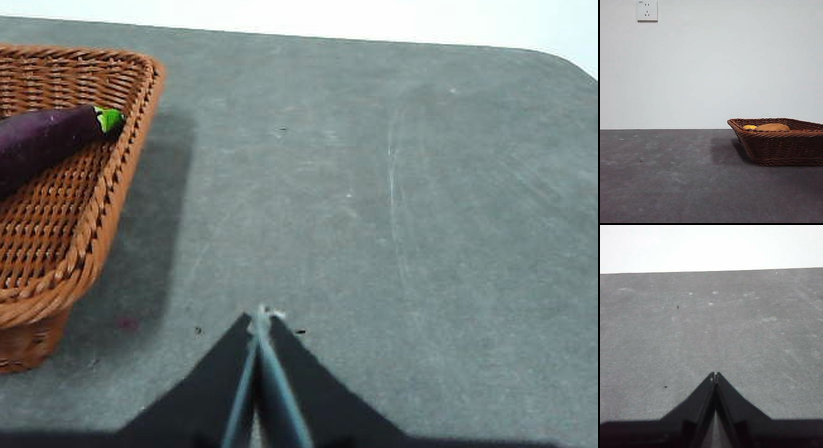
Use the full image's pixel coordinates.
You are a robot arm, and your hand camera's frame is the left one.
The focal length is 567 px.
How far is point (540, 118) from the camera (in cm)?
55.0
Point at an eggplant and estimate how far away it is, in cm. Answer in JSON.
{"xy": [9, 158], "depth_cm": 32.8}
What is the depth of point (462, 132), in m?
0.51
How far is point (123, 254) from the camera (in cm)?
33.1
